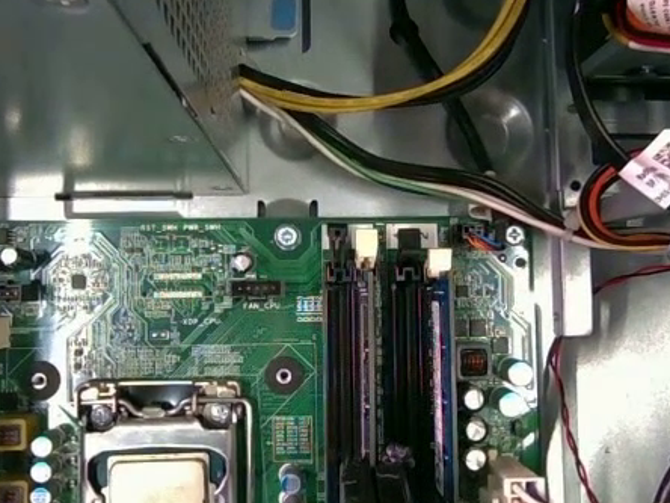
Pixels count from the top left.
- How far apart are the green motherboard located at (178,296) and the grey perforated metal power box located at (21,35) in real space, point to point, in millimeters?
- I get 123 millimeters.
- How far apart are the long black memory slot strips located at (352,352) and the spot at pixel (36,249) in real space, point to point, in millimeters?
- I get 103 millimeters.
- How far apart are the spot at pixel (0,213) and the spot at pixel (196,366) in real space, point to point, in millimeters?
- I get 80 millimeters.
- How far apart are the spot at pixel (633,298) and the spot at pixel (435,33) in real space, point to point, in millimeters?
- I get 115 millimeters.
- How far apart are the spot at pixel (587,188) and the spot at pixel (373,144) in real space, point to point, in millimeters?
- I get 70 millimeters.
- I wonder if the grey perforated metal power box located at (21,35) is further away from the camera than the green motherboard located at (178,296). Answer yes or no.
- No.
